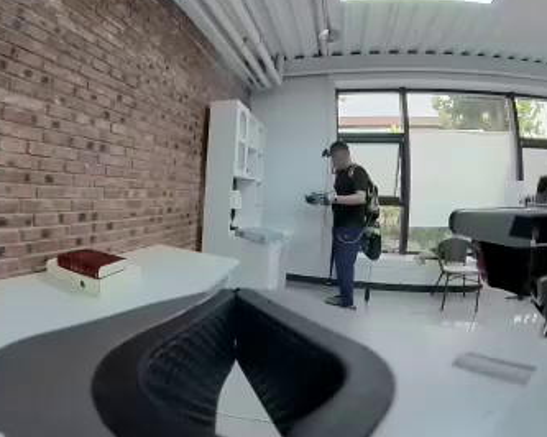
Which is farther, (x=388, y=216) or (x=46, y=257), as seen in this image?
(x=388, y=216)

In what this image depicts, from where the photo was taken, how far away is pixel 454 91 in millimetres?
2931

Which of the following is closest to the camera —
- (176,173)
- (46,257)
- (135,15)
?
(46,257)

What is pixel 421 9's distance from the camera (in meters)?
1.76

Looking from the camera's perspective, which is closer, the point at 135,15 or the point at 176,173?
the point at 135,15

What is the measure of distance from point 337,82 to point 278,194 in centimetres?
170.5

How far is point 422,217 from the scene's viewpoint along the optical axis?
124.79 inches

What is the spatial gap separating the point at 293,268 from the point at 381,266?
110.1 centimetres

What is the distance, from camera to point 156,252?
1384 mm

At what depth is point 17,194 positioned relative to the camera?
631 millimetres

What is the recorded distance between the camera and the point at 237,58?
210.8 cm

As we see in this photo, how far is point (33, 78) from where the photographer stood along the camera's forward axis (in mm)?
575

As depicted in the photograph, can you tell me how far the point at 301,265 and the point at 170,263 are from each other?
222.9 centimetres

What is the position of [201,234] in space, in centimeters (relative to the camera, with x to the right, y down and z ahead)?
(-63.9, 15.1, 215.7)

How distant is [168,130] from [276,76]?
5.711 feet

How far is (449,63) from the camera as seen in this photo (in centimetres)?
252.2

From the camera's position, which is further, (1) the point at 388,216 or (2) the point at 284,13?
(1) the point at 388,216

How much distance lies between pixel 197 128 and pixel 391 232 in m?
2.77

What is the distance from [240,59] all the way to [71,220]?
7.132 ft

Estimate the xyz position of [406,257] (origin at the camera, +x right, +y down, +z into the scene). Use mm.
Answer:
(1700, 530, 3100)

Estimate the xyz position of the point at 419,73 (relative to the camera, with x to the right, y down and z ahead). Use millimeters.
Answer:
(1993, -1793, 2707)

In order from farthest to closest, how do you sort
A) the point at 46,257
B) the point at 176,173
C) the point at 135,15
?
1. the point at 176,173
2. the point at 135,15
3. the point at 46,257

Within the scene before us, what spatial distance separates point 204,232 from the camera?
6.699 ft
